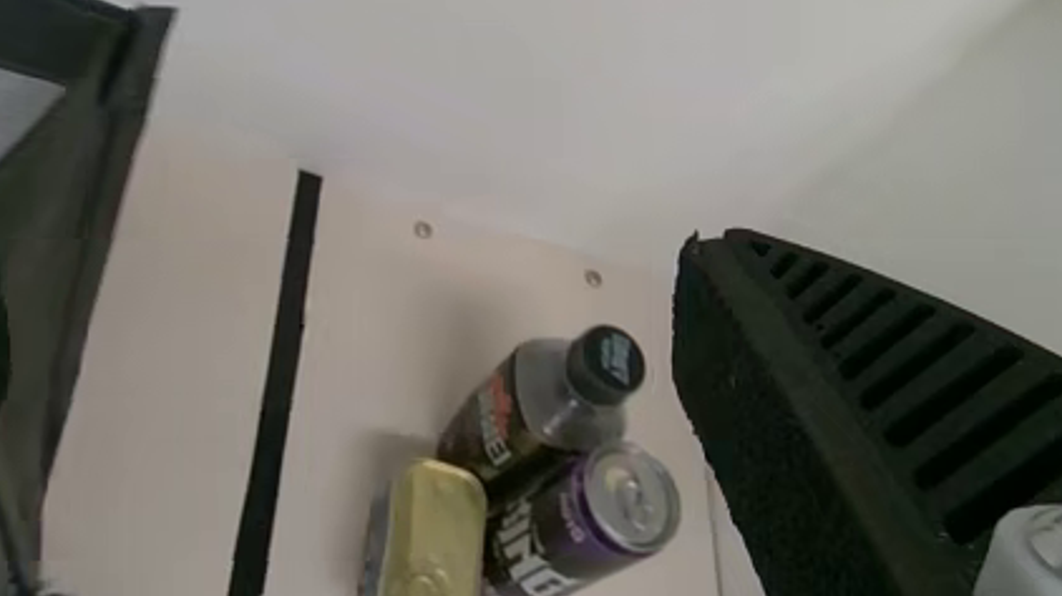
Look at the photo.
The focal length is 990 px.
The estimated width of the can at column 592, row 519 is 6 cm.
The can at column 592, row 519 is at a depth of 47 cm.
